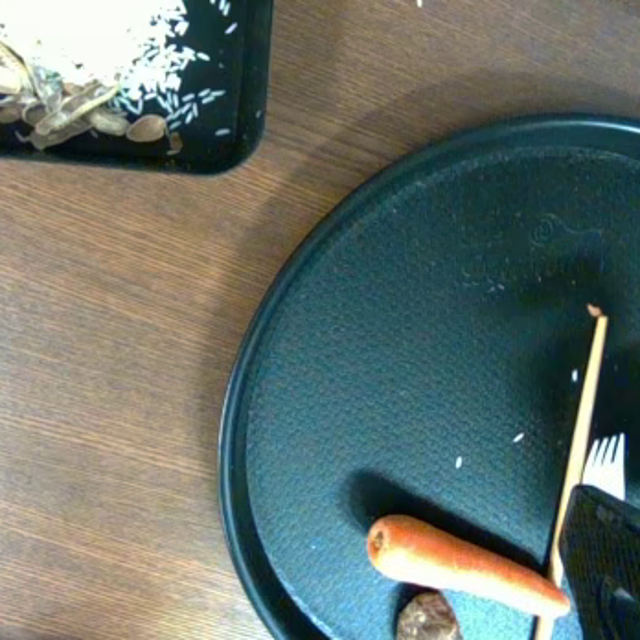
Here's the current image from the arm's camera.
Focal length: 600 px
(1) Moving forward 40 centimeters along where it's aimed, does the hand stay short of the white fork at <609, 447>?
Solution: No.
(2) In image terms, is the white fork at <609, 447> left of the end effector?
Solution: No.
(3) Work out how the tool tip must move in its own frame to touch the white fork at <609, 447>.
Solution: Right by 19.7 centimeters, then down by 15.6 centimeters, then forward by 21.0 centimeters.
